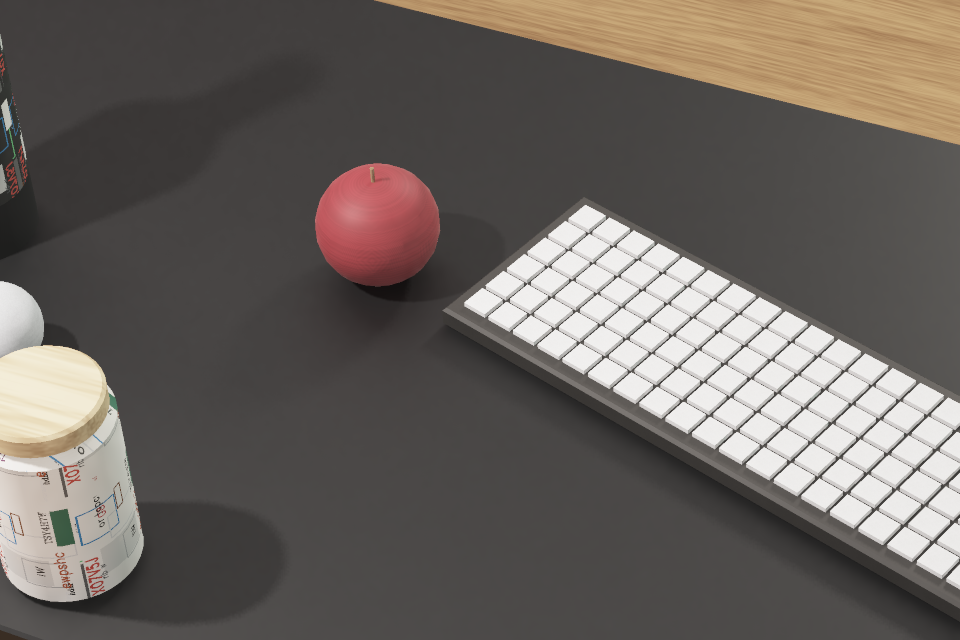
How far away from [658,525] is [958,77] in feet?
5.752

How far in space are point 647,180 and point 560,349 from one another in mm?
176

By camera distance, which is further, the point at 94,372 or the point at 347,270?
the point at 347,270

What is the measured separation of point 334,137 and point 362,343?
193 mm

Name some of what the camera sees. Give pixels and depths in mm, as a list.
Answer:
- jar (63, 477): 1459 mm

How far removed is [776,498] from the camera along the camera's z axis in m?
1.540

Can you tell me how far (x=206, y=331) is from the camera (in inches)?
66.14

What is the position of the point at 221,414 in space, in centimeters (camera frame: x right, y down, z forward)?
(-14.9, 5.5, 162.9)

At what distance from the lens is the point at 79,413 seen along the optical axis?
145.3 centimetres

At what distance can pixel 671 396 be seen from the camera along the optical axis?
1.596 meters

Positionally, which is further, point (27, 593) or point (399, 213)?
point (399, 213)

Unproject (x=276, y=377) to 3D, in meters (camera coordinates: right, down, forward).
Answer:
(-0.119, 0.034, 1.648)

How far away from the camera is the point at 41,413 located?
1.455 metres

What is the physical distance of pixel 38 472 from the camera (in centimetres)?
145.3

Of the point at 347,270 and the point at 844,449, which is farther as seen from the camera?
the point at 347,270

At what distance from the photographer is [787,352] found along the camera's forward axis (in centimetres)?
161.7

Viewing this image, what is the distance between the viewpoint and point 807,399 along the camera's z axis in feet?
5.211

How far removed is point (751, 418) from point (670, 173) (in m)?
0.236
